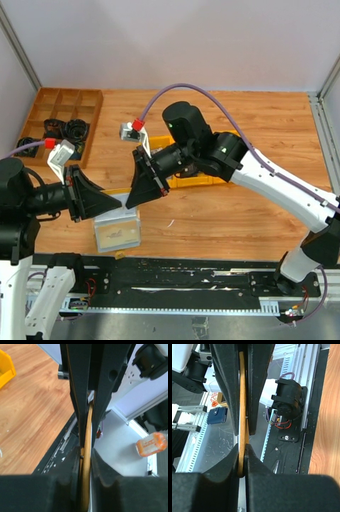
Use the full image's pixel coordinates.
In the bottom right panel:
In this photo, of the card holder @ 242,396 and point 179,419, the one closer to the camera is the card holder @ 242,396.
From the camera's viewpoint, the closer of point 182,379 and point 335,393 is point 182,379.
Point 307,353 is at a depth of 57.5 cm.
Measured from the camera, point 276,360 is 64.0 cm away.
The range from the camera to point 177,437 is 99.5 cm.
